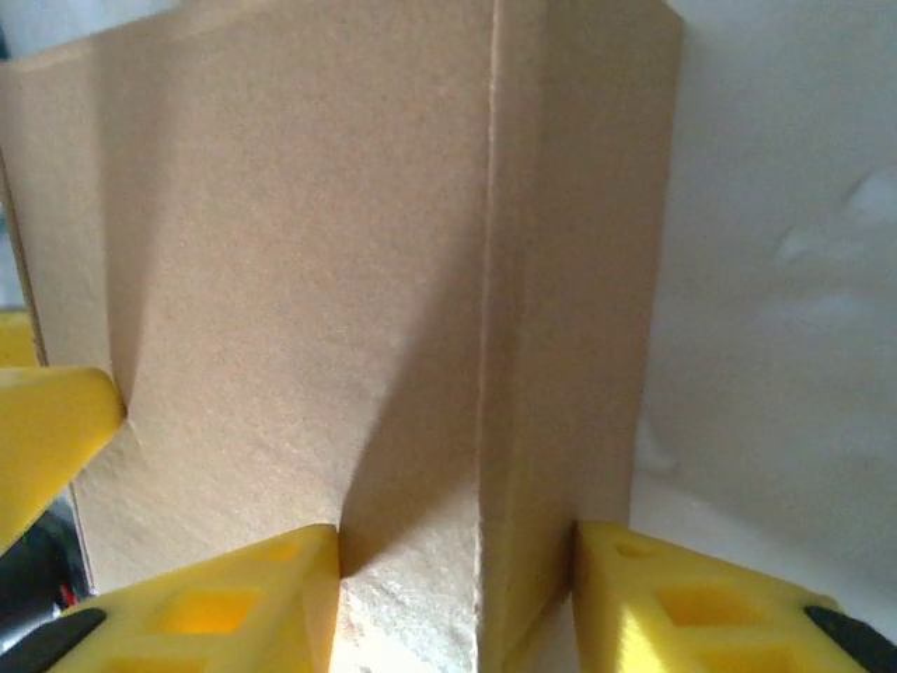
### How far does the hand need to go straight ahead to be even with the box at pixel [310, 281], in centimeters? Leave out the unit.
0.8

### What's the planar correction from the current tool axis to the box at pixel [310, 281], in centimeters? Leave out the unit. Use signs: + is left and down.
+2.1, -4.5

